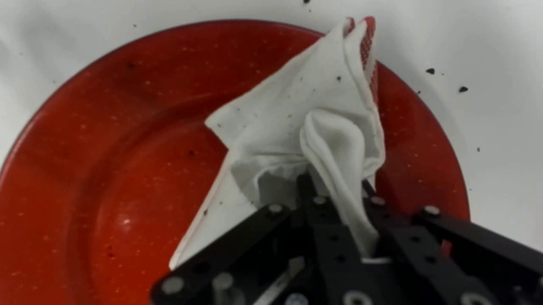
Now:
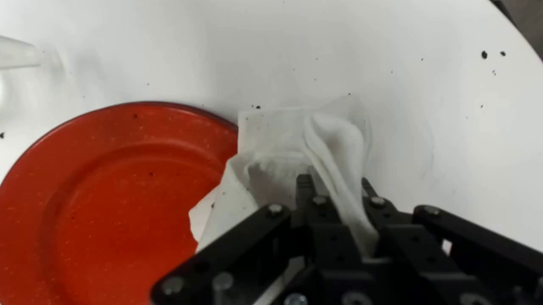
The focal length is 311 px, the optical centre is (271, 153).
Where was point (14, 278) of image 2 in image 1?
out of view
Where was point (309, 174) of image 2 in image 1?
moved
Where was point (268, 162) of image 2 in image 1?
moved
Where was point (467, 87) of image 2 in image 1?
out of view
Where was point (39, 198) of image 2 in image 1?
[52, 245]
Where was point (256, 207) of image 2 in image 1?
moved
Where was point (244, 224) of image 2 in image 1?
on the gripper
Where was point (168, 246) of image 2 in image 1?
hidden
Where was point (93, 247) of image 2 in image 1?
hidden
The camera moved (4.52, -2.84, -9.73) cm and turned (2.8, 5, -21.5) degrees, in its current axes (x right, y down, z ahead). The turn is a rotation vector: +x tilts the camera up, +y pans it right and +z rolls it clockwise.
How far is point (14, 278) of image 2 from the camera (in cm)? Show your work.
Same point in image 1: out of view, so can't triangulate
Depth by eye ~ 25.8 cm
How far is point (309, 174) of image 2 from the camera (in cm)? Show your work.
Same point in image 1: it moved, so can't triangulate
Depth by eye ~ 16.1 cm
